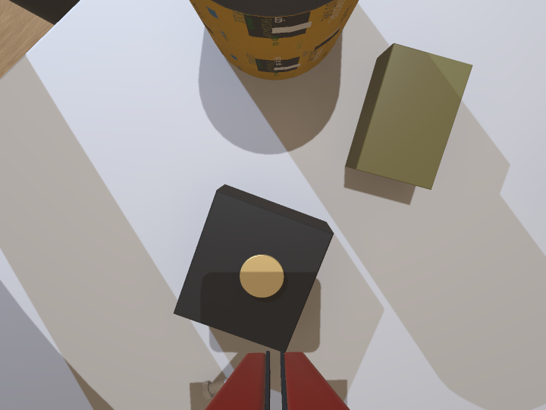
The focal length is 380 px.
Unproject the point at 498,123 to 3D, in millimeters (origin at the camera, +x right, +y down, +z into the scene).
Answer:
(128, -46, 212)

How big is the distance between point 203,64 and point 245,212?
0.088 m

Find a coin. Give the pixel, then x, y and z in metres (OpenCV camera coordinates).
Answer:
(262, 275), at (-0.006, 0.036, 0.192)

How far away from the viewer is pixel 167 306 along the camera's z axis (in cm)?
23.1

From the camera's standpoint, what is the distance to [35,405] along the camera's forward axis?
243 millimetres

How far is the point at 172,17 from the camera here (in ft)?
0.675

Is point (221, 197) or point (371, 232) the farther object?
point (371, 232)

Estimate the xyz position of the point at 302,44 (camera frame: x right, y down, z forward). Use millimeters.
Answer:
(11, -60, 141)

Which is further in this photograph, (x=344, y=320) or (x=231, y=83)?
(x=344, y=320)

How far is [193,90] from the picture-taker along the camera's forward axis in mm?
212

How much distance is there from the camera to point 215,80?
211mm

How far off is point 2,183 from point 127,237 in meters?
0.079

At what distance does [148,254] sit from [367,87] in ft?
0.527

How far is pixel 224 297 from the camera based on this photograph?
196 millimetres

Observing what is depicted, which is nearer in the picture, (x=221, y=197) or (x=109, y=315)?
(x=221, y=197)

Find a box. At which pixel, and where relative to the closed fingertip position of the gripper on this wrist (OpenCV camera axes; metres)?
(240,240), offset (-0.018, -0.031, 0.074)

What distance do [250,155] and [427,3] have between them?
0.126m

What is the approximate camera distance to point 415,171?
7.32 inches

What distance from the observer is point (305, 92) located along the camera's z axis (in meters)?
0.211

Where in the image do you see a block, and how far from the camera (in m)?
(408, 115), 0.182 m
